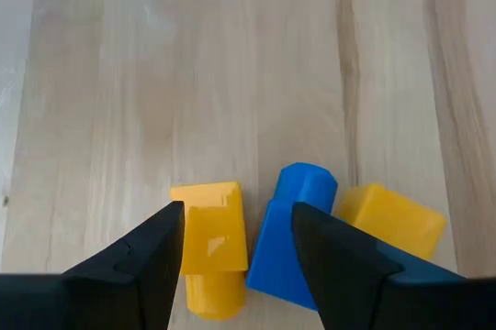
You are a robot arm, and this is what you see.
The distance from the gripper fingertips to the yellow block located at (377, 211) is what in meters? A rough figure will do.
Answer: 0.06 m
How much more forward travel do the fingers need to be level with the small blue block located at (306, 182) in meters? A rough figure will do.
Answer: 0.02 m
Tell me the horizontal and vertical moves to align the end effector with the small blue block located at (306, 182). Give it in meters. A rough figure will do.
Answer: right 0.03 m, up 0.01 m
